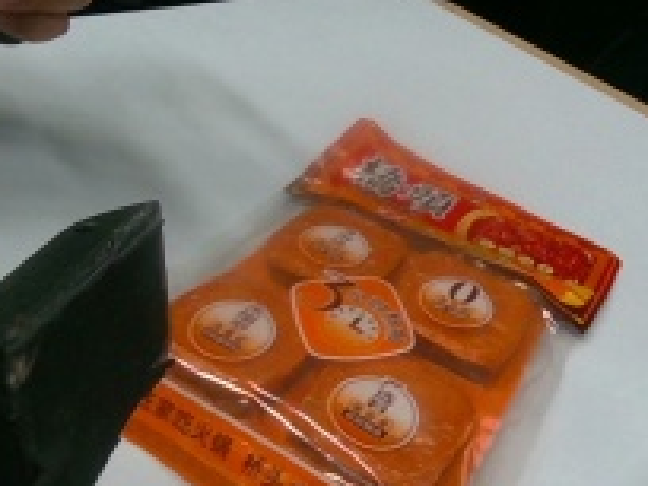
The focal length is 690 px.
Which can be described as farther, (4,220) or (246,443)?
(4,220)

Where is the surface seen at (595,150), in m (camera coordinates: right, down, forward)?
(0.207, -0.070, 0.507)

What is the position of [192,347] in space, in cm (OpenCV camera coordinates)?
(-5.2, 4.1, 28.3)

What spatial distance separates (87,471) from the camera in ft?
0.258

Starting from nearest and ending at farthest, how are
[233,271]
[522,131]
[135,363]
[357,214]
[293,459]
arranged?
[135,363] < [293,459] < [233,271] < [357,214] < [522,131]

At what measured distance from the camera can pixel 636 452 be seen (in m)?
0.293

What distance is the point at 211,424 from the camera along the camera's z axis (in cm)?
26.5

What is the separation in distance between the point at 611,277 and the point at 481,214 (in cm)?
8.3

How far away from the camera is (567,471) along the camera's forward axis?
11.14 inches

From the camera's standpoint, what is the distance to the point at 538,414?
0.305m

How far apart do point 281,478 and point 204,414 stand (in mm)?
38

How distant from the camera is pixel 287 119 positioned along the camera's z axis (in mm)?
498

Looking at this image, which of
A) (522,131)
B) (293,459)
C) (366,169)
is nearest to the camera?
(293,459)

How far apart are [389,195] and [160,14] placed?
33.4 cm

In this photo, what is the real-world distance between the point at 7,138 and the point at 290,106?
7.45 inches

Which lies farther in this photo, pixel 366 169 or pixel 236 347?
pixel 366 169

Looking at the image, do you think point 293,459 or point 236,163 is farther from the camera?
point 236,163

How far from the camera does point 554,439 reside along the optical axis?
0.296 m

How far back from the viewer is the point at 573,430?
30.1cm

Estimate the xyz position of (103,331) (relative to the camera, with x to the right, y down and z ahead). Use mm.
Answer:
(-24, 10, 80)

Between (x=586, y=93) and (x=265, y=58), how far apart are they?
0.281m

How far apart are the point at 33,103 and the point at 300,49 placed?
22.5 cm

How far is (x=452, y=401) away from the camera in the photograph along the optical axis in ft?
0.927
